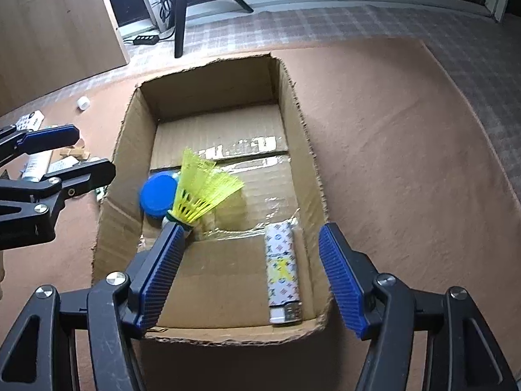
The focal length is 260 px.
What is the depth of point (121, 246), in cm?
19.1
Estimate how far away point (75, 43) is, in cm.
37.7
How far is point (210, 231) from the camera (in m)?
0.216
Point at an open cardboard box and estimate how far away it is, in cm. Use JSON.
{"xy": [292, 102], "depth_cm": 22.1}
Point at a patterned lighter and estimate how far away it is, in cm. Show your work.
Position in the image: (282, 273)
Opposite edges: (266, 271), (297, 270)
Apparent size = sqrt((297 - 266)^2 + (271 - 270)^2) = 31 px
Real size ≈ 2.2 cm
Distance from the camera = focal length * real size / apparent size = 260 * 2.2 / 31 = 18.5 cm
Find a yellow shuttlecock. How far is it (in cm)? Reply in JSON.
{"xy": [202, 190], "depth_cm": 20.9}
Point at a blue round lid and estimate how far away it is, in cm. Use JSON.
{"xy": [158, 194], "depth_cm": 22.7}
